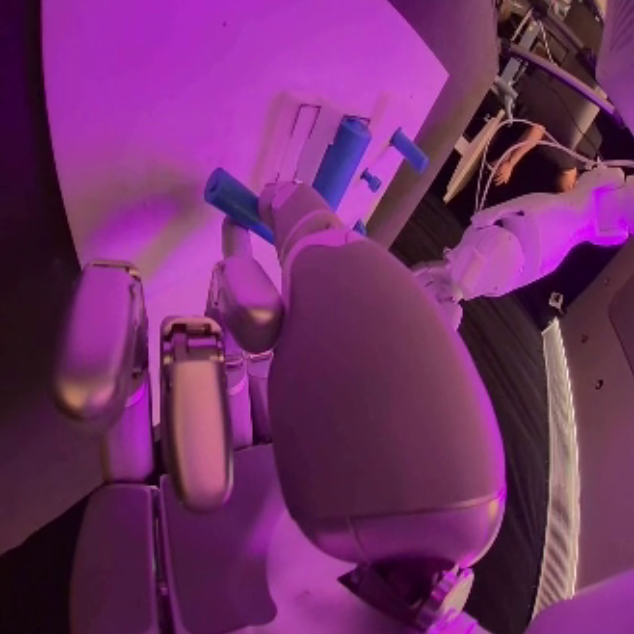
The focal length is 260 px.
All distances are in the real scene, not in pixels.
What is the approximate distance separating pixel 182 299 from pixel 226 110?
11.6 centimetres

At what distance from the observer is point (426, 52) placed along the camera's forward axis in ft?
0.62

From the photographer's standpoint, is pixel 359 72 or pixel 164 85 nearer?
pixel 164 85

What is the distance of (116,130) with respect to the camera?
68 mm

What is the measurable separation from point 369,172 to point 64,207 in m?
0.25

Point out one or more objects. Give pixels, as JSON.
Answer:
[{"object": "small blue peg", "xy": [237, 201]}]

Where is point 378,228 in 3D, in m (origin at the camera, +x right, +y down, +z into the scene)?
(0.128, -0.143, 0.512)

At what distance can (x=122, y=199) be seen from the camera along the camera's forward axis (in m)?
0.09

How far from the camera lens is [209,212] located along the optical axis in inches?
5.47

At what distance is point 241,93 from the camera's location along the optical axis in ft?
0.33

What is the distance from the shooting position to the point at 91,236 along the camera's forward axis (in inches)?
3.38

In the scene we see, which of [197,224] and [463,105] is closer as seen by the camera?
[197,224]

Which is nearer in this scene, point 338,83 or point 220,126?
point 220,126

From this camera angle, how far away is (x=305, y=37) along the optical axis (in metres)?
0.10

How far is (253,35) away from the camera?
0.271 feet

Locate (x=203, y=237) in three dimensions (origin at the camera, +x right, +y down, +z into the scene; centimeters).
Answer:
(-7.2, -4.0, 15.1)

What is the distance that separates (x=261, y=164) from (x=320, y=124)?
42 millimetres

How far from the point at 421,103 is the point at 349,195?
0.438 feet
